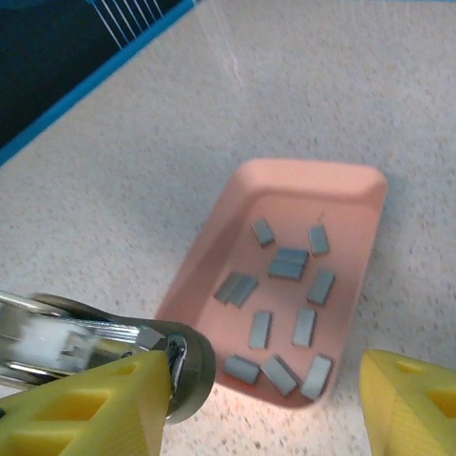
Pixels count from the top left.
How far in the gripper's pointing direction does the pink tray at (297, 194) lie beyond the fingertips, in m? 0.246 m
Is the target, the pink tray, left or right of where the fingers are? right
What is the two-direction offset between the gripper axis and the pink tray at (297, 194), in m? right by 0.033 m; down by 0.045 m
